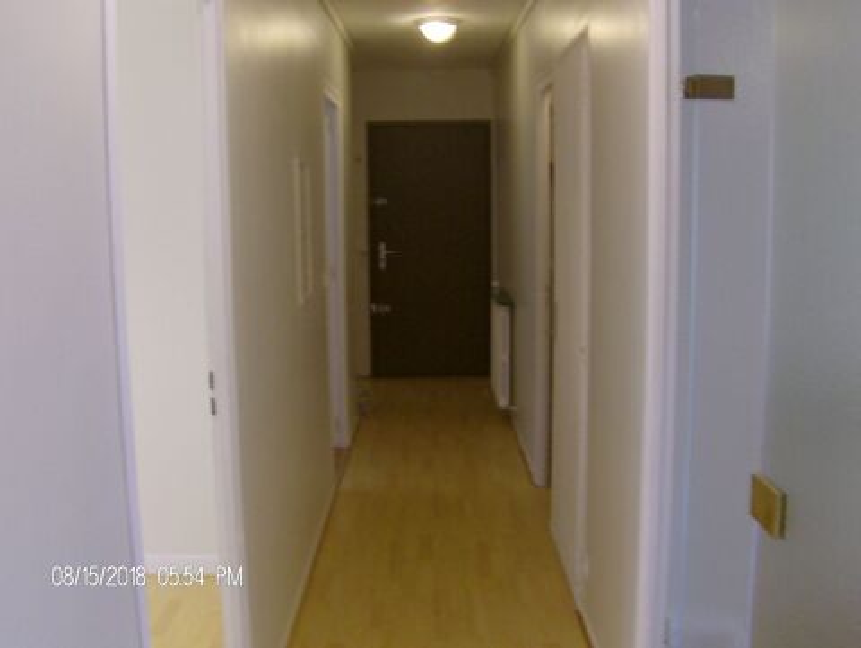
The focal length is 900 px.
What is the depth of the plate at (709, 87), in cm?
206.0
